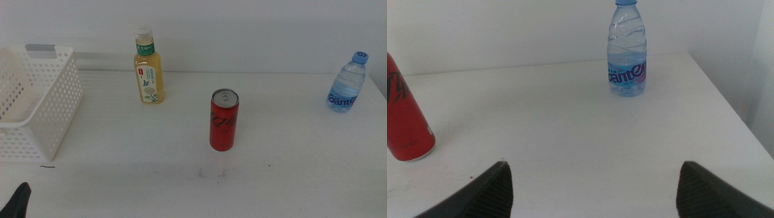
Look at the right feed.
Query: How far in front of the tool tip does the slim red soda can at (405, 118) sit along the gripper's axis, ignoring sideways offset?
Result: 0.224 m.
Query: How far is the slim red soda can at (405, 118) displaced sideways from the gripper fingers?
Result: Left: 0.231 m.
